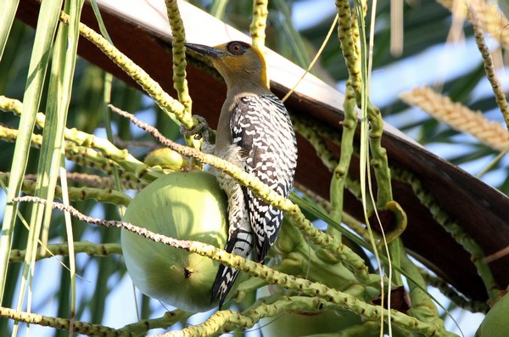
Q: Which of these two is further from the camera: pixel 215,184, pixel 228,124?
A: pixel 228,124
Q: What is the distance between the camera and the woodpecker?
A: 112.6 centimetres
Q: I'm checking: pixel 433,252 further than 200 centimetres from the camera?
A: no
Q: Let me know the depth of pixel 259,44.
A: 98.7 centimetres
